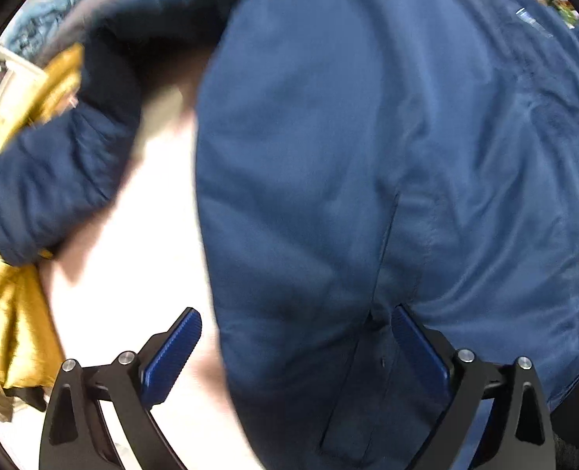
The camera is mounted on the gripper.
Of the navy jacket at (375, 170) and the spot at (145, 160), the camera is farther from the spot at (145, 160).
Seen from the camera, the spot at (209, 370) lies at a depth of 6.2 inches.
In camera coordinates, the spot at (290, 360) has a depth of 5.2 inches.
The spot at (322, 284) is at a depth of 5.1 inches.
